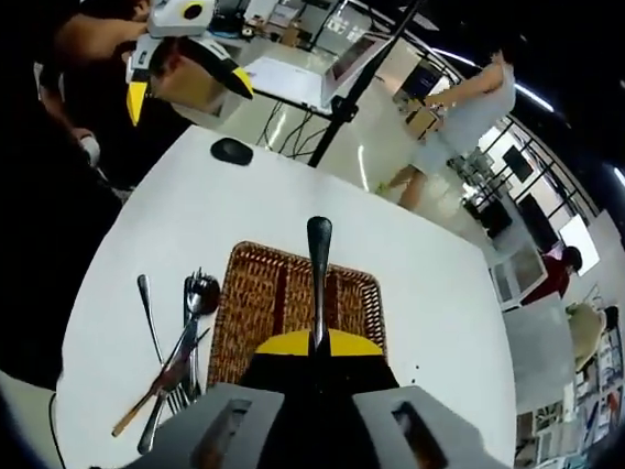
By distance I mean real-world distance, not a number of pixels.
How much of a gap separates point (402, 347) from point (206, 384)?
1.175ft

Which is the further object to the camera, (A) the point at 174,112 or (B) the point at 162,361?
(A) the point at 174,112

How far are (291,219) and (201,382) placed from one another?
34.1 centimetres

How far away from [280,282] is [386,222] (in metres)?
0.366

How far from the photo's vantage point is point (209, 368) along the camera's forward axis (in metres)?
0.246

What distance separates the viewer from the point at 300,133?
240.7cm

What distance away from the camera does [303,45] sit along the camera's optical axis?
15.629 feet

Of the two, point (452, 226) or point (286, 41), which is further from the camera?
point (286, 41)

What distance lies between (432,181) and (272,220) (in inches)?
150.40

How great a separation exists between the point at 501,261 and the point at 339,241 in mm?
1915

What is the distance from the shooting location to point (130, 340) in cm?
21.3

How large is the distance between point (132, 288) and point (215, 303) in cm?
13.0

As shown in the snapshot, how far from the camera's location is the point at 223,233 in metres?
0.380

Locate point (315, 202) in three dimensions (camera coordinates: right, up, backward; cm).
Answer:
(0.6, 7.5, -53.0)

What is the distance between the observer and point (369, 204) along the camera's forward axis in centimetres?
61.7

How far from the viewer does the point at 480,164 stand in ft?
14.230

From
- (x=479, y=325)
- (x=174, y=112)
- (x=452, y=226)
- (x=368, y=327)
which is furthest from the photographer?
(x=452, y=226)

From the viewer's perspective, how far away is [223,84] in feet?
0.779

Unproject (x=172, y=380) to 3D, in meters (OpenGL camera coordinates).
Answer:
(-0.177, -0.186, -0.211)

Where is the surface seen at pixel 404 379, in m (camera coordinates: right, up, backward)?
(0.174, -0.279, -0.357)

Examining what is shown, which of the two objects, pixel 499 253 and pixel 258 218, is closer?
pixel 258 218

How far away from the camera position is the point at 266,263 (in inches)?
14.62

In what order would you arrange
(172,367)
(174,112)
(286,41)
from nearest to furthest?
(172,367) < (174,112) < (286,41)
